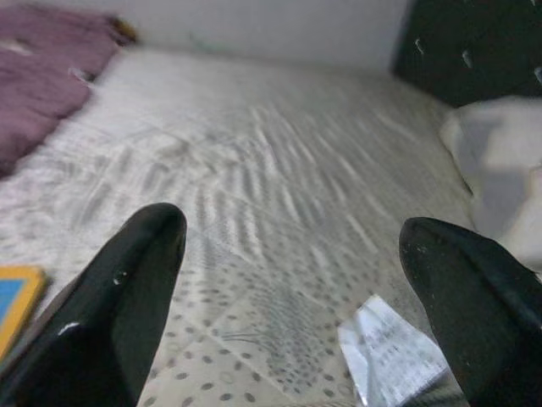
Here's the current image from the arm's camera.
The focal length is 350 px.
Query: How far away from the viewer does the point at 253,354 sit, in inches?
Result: 11.3 inches from the camera.
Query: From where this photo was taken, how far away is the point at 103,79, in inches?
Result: 33.8 inches from the camera.
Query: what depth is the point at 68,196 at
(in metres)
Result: About 0.440 metres from the camera.
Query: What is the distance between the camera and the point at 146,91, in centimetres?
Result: 82.8 centimetres or so.
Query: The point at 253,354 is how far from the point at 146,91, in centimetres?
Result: About 73.2 centimetres apart.
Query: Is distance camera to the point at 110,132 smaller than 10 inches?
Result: No
